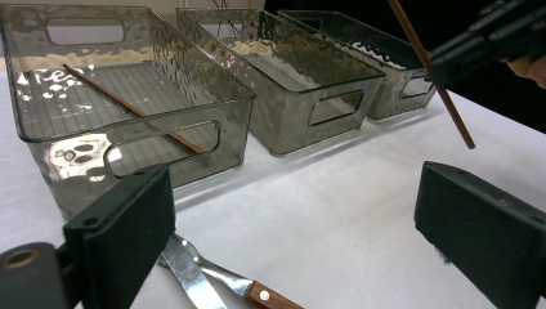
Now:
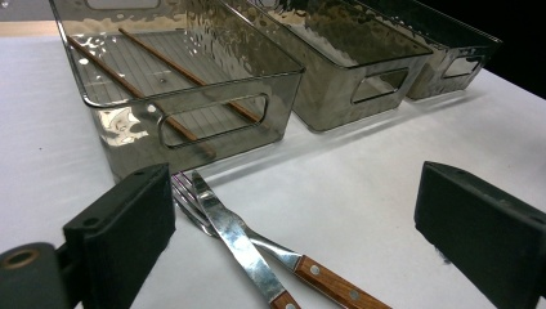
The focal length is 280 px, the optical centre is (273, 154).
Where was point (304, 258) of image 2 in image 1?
[254, 283]
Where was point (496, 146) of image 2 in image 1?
[455, 160]
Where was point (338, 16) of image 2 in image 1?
[299, 44]
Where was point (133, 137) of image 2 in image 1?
[78, 169]
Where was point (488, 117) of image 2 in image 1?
[448, 133]
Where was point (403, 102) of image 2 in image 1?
[365, 122]
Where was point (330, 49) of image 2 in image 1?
[294, 74]
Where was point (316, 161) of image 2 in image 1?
[275, 184]
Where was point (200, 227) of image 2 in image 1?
hidden
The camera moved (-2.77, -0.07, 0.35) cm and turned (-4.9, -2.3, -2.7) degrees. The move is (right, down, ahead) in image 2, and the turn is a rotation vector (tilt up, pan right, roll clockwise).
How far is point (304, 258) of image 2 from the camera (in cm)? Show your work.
Match in image 1: (254, 283)
Lens distortion: small
Without the rotation = (254, 283) rotated by (4.9, 2.3, 2.7) degrees = (260, 254)
Parallax in x = 260 - 304 = -44 px
Pixels from centre = 260 - 273 = -13 px
Depth = (focal length × move right - pixels from centre × move ahead) / parallax = (280 × (-2.77) - (-13) × 0.35) / (-44) = (-775.6 - (-4.55)) / (-44) = -771.05 / (-44) = 17.5 cm
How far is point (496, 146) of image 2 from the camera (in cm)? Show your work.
Match in image 1: (455, 160)
Lens distortion: small
Without the rotation = (455, 160) rotated by (4.9, 2.3, 2.7) degrees = (472, 145)
Parallax in x = 472 - 496 = -24 px
Pixels from centre = 472 - 273 = 199 px
Depth = (focal length × move right - pixels from centre × move ahead) / parallax = (280 × (-2.77) - 199 × 0.35) / (-24) = (-775.6 - 69.65) / (-24) = -845.25 / (-24) = 35.2 cm
